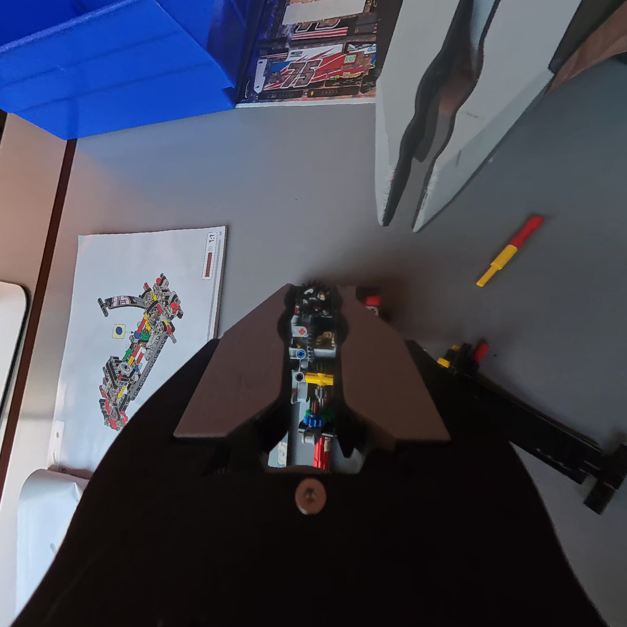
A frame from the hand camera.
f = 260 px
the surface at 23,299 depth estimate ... 33 centimetres
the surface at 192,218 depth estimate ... 27 centimetres
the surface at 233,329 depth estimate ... 10 centimetres
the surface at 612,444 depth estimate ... 15 centimetres
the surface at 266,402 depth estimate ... 7 centimetres
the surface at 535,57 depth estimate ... 9 centimetres
